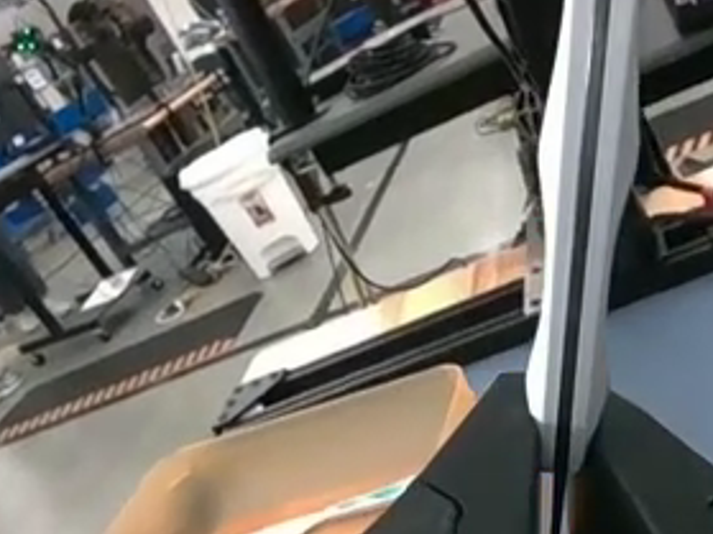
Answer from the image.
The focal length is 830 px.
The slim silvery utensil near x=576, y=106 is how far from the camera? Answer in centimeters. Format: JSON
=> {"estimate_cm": 7.5}
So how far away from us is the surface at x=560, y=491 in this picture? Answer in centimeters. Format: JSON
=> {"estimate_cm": 8.8}
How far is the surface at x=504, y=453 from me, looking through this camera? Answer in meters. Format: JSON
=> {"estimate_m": 0.079}
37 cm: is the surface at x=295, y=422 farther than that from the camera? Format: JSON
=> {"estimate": true}
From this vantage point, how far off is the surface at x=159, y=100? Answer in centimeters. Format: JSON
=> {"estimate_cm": 498.7}
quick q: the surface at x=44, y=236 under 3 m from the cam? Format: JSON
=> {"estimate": false}
